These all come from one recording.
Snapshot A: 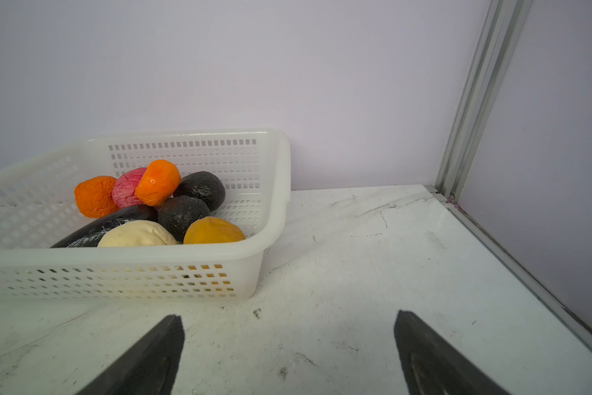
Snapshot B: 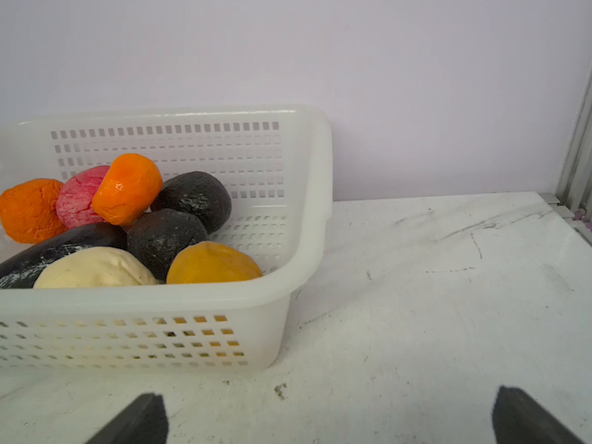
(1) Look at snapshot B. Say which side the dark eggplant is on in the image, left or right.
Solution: Left.
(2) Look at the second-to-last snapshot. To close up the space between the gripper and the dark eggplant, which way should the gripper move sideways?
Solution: Left.
